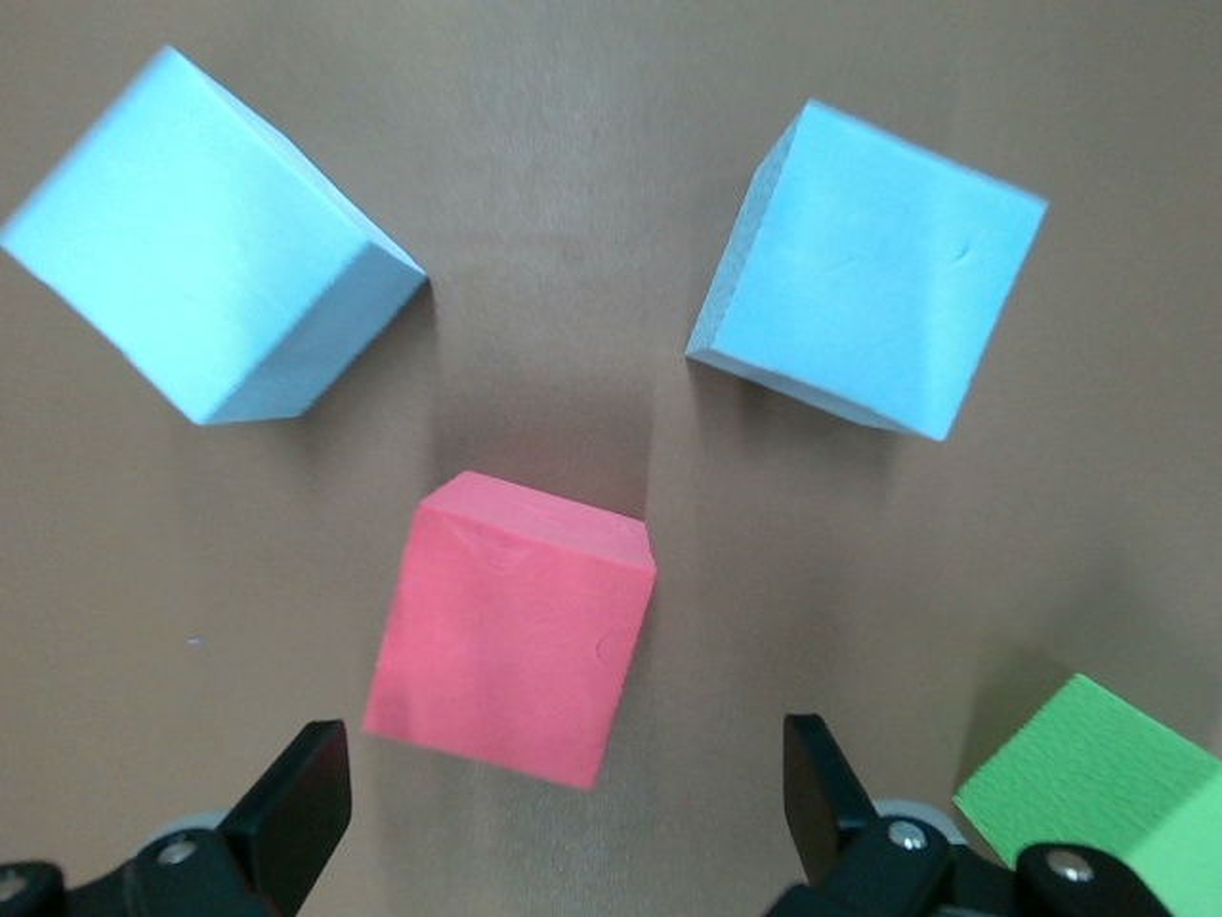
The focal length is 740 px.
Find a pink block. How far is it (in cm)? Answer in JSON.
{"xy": [512, 650], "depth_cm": 17.9}
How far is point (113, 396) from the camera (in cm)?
22.9
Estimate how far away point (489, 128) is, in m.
0.222
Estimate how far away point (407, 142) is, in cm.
22.3
